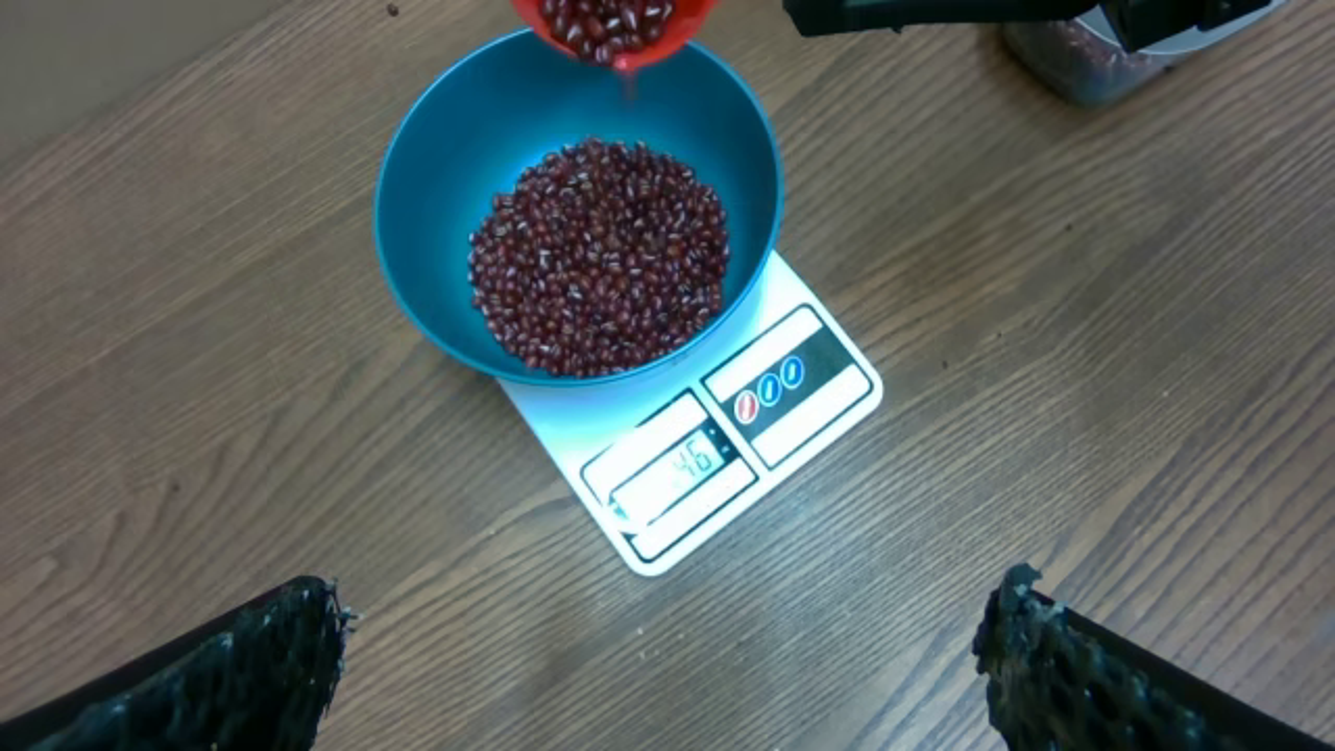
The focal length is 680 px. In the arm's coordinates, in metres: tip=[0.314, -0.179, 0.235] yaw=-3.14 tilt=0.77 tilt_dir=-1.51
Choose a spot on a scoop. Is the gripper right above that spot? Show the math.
Scoop: at (656, 55)
Spot straight below the gripper: (695, 603)
Gap right in the image ~ -0.010 m
Gap up in the image ~ 0.170 m
Image right, in the arm's axes = (cos(yaw), sin(yaw)) = (cos(-3.14), sin(-3.14)) = (-1.000, -0.002)
Image up, in the arm's axes = (-sin(yaw), cos(yaw)) = (0.002, -1.000)
Move = gap right * image right + gap up * image up = -0.010 * (-1.000, -0.002) + 0.170 * (0.002, -1.000) = (0.010, -0.170) m
Goal = tip + move = (0.314, -0.179) + (0.010, -0.170) = (0.324, -0.349) m
Distance to move = sqrt(0.010**2 + (-0.170)**2) = 0.170 m
Lined up (within 0.02 m)? 0.170 >= 0.02, so no
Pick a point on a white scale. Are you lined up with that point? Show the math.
White scale: at (674, 441)
Spot straight below the gripper: (695, 603)
Gap right in the image ~ -0.010 m
Gap up in the image ~ 0.075 m
Image right, in the arm's axes = (cos(yaw), sin(yaw)) = (cos(-3.14), sin(-3.14)) = (-1.000, -0.002)
Image up, in the arm's axes = (-sin(yaw), cos(yaw)) = (0.002, -1.000)
Move = gap right * image right + gap up * image up = -0.010 * (-1.000, -0.002) + 0.075 * (0.002, -1.000) = (0.010, -0.075) m
Goal = tip + move = (0.314, -0.179) + (0.010, -0.075) = (0.324, -0.254) m
Distance to move = sqrt(0.010**2 + (-0.075)**2) = 0.076 m
Lined up (within 0.02 m)? 0.076 >= 0.02, so no
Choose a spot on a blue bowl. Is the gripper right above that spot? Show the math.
Blue bowl: at (516, 103)
Spot straight below the gripper: (695, 603)
Gap right in the image ~ -0.084 m
Gap up in the image ~ 0.226 m
Image right, in the arm's axes = (cos(yaw), sin(yaw)) = (cos(-3.14), sin(-3.14)) = (-1.000, -0.002)
Image up, in the arm's axes = (-sin(yaw), cos(yaw)) = (0.002, -1.000)
Move = gap right * image right + gap up * image up = -0.084 * (-1.000, -0.002) + 0.226 * (0.002, -1.000) = (0.084, -0.226) m
Goal = tip + move = (0.314, -0.179) + (0.084, -0.226) = (0.398, -0.405) m
Distance to move = sqrt(0.084**2 + (-0.226)**2) = 0.241 m
Lined up (within 0.02 m)? 0.241 >= 0.02, so no
